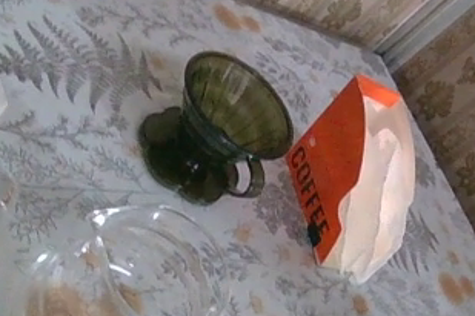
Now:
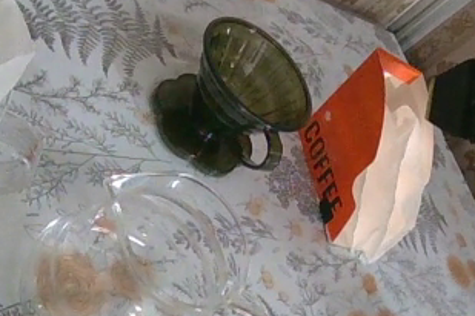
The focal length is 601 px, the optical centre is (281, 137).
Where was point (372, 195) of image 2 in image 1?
[357, 217]
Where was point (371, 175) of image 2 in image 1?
[355, 198]
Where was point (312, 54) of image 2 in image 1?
[298, 81]
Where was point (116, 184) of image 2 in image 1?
[97, 219]
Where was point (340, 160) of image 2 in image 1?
[325, 184]
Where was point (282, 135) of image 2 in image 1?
[265, 163]
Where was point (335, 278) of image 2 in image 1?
[325, 300]
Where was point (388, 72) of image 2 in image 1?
[368, 97]
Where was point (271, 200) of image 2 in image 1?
[259, 226]
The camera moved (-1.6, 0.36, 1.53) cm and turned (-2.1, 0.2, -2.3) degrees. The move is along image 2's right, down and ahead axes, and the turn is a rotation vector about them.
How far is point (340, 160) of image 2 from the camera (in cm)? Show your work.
Same point in image 1: (325, 184)
Lens distortion: small
With the camera's turn undone = (325, 184) rotated by (2.1, -0.2, 2.3) degrees = (321, 164)
Disparity in x = 321 - 340 = -19 px
Pixels from centre = 321 - 281 = 40 px
Depth = (focal length × move right - pixels from centre × move ahead) / disparity = (601 × (-1.6) - 40 × 1.53) / (-19) = (-961.6 - 61.2) / (-19) = -1022.8 / (-19) = 53.8 cm
